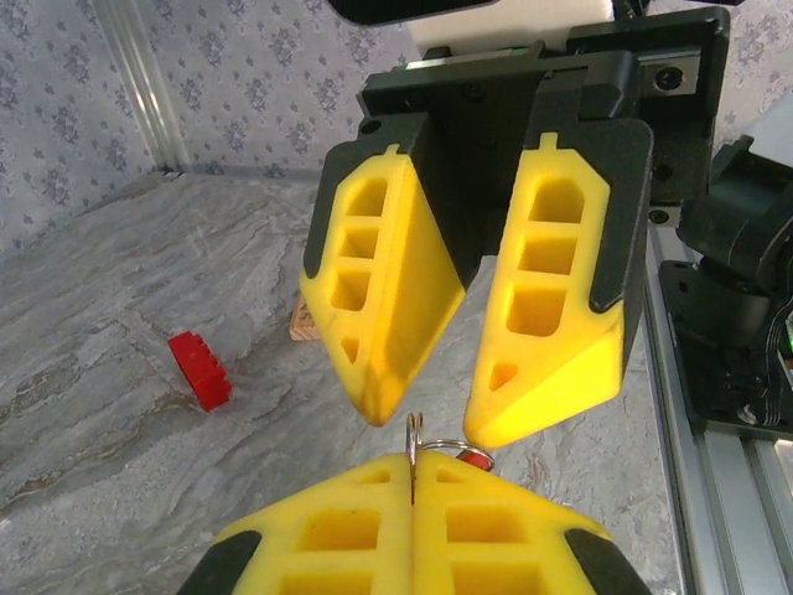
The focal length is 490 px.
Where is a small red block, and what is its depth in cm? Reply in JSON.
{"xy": [200, 366], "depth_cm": 36.6}
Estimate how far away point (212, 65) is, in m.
0.71
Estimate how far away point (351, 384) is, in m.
0.11
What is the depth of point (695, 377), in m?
0.35
